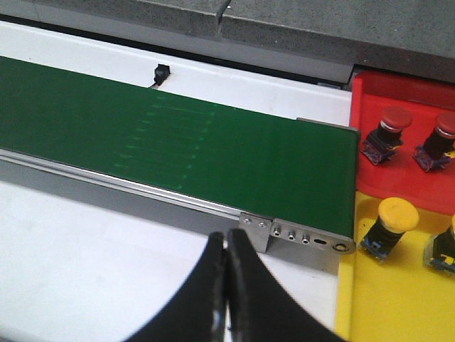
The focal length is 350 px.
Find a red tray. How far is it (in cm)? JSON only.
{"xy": [399, 177], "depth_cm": 46.4}
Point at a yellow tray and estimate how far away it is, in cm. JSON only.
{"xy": [399, 299], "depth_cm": 36.2}
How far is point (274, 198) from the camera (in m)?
0.359
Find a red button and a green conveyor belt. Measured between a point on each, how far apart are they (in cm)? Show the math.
Red button: at (397, 117), depth ≈ 42.9 cm
Green conveyor belt: at (252, 162), depth ≈ 38.9 cm
Gap across the image ≈ 18.7 cm
Depth gap = 42.9 − 38.9 = 4.0 cm
Straight-line distance = √(gap across the image² + depth gap²) = √(18.7² + 4.0²) = 19.1 cm
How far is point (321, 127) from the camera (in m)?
0.426
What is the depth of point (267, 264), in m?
0.388
